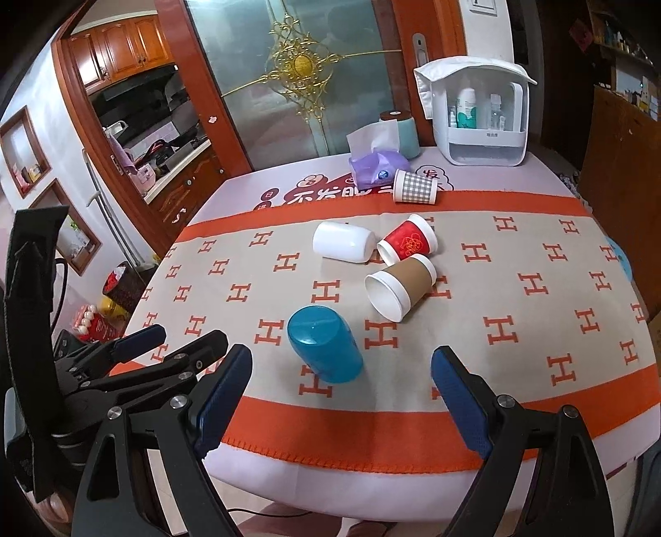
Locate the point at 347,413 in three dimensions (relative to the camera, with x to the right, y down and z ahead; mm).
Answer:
(8, 166, 295)

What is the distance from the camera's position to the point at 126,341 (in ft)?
0.486

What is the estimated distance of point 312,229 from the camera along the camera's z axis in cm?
54.4

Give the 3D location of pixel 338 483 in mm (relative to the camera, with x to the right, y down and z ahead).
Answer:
(-3, 242, 237)

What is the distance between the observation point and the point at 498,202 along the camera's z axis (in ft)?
1.567

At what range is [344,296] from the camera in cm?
41.2

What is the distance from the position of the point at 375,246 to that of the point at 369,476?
1.230ft

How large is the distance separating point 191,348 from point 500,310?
0.389 meters

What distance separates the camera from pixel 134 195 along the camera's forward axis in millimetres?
978

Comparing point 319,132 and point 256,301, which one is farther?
point 319,132

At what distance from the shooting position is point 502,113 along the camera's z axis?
0.462 meters

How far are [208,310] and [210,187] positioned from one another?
1.728 metres

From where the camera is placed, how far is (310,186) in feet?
2.220

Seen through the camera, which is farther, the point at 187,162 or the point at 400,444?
the point at 187,162

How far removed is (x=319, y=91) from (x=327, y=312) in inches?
29.93

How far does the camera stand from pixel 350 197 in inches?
23.34
